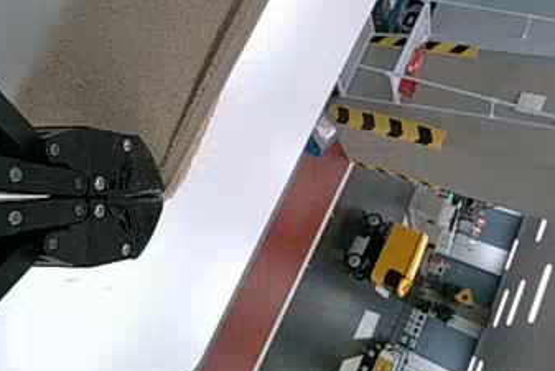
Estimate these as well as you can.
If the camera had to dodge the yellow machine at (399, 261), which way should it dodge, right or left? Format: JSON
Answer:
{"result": "left"}
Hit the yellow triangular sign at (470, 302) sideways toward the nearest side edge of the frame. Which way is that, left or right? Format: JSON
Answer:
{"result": "right"}
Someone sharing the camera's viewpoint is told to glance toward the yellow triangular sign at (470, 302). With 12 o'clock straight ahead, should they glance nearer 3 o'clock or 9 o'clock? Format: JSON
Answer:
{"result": "3 o'clock"}
